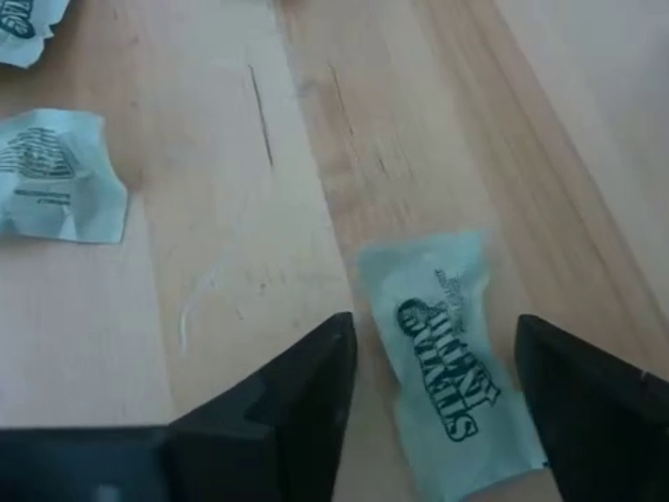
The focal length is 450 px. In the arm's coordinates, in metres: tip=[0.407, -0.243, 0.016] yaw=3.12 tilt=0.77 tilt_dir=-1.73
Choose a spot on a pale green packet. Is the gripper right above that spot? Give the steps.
Pale green packet: at (470, 444)
Where the gripper would land: (437, 334)
Error right in the image ≈ 0.007 m
Error up in the image ≈ -0.025 m
Image right, in the arm's axes = (cos(yaw), sin(yaw)) = (cos(3.12), sin(3.12)) = (-1.000, 0.022)
Image up, in the arm's axes = (-sin(yaw), cos(yaw)) = (-0.022, -1.000)
Move = error right · image right + error up · image up = 0.007 · (-1.000, 0.022) + (-0.025) · (-0.022, -1.000) = (-0.006, 0.025) m
Goal = tip + move = (0.407, -0.243) + (-0.006, 0.025) = (0.401, -0.218) m
Length of the move = √((-0.006)² + 0.025²) = 0.026 m
Lined up (within 0.02 m)? 0.026 ≥ 0.02, so no
